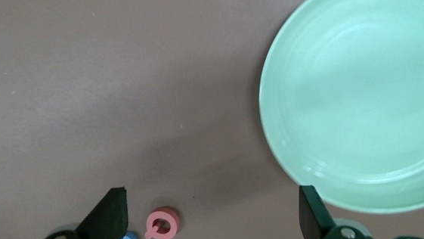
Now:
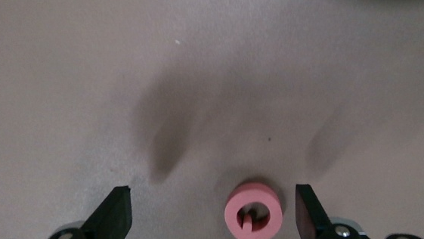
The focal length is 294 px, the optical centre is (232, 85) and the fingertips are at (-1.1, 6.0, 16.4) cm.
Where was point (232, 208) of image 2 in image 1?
[154, 215]
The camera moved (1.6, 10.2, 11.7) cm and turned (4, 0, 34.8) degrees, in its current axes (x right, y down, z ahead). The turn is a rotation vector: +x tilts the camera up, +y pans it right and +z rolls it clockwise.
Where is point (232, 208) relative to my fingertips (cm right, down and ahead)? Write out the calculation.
In image 1: (154, 215)
Lens distortion: small
Corrected for the turn = (154, 215) rotated by (-4, 0, -34.8) degrees = (249, 262)
Disparity in y = 262 - 208 = 54 px
Pixels from centre = 262 - 85 = 177 px
Depth = (focal length × move down - pixels from centre × move ahead) / disparity = (294 × 10.2 - 177 × 11.7) / 54 = (2998.8 - 2070.9) / 54 = 927.9 / 54 = 17.2 cm
Right of the camera = (x - centre x) × depth / focal length = (232 - 232) × 17.2 / 294 = 0.0 cm
Down from the camera = (y - centre y) × depth / focal length = (208 - 85) × 17.2 / 294 = 7.2 cm
From the fingertips = (right, down, depth) - fingertips = (0.0, 7.2, 17.2) - (-1.1, 6.0, 16.4) = (1.1, 1.2, 0.8) cm
Between the fingers? maybe
